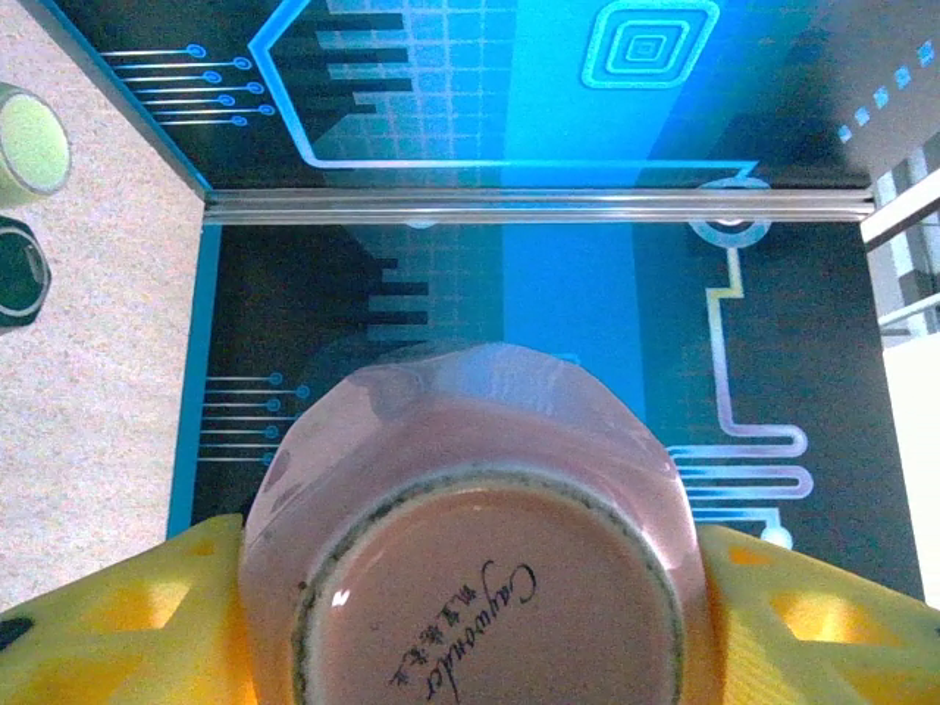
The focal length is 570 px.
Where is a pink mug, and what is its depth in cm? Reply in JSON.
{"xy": [472, 532], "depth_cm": 7.3}
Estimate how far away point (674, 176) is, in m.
0.794
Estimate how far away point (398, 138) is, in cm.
70.8
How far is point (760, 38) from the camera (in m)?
0.556
